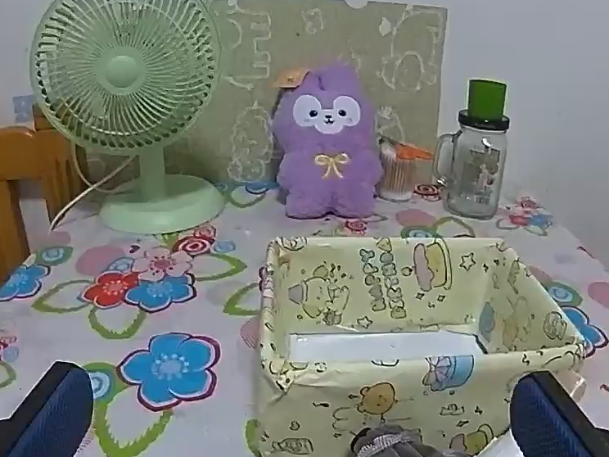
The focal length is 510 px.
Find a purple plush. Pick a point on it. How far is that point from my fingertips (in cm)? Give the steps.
Where the fingertips would meet: at (298, 354), depth ≈ 13.1 cm
Purple plush: at (323, 125), depth ≈ 64.7 cm
Ahead = object depth - fingertip depth = 64.7 - 13.1 = 51.6 cm
Right of the fingertips ≈ 3.2 cm
Down from the fingertips ≈ -16.1 cm
Straight-line distance = √(ahead² + right² + down²) = √(51.6² + 3.2² + (-16.1)²) = 54.1 cm
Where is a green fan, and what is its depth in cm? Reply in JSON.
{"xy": [128, 47], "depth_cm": 47.5}
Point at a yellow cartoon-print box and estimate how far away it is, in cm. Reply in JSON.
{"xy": [318, 284], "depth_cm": 39.4}
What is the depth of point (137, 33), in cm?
47.7
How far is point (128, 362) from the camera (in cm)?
38.9
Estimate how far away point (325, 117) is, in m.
0.651
